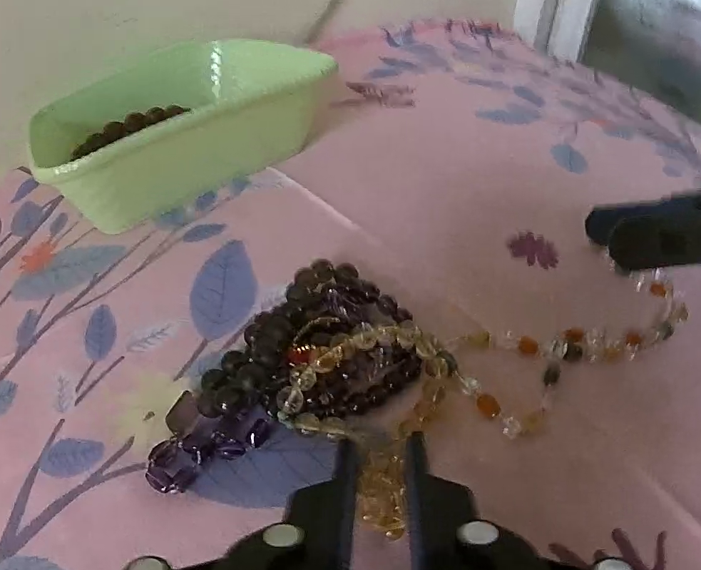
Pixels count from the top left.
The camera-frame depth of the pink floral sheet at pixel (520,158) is 26.1 cm.
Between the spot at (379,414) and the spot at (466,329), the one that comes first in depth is the spot at (379,414).
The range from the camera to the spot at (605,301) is 17.6 cm.
